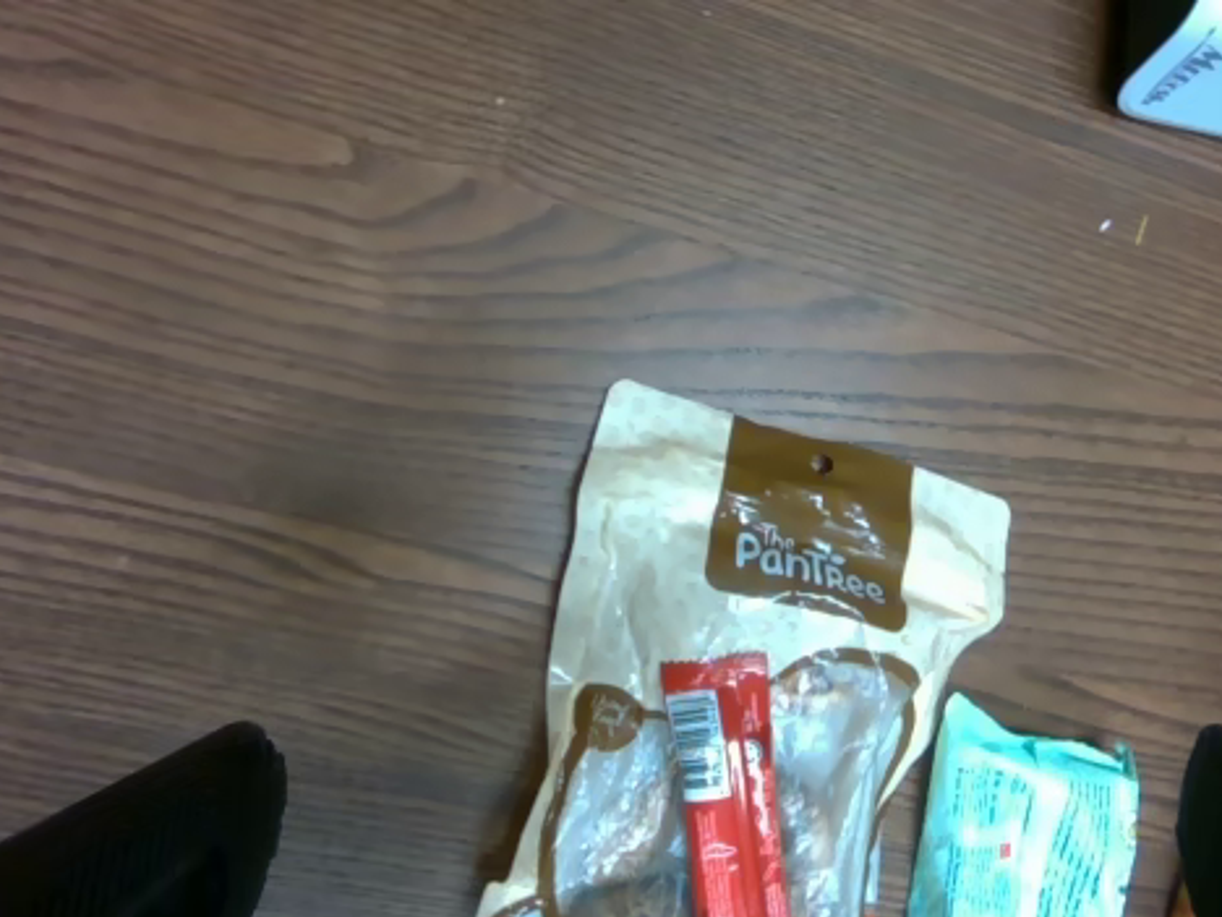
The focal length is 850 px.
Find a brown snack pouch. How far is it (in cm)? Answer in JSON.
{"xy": [774, 544], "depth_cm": 27.3}
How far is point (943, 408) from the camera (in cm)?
31.5
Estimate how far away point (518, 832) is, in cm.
27.6
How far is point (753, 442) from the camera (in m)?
0.291
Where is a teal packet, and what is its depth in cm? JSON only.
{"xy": [1027, 834], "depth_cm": 28.8}
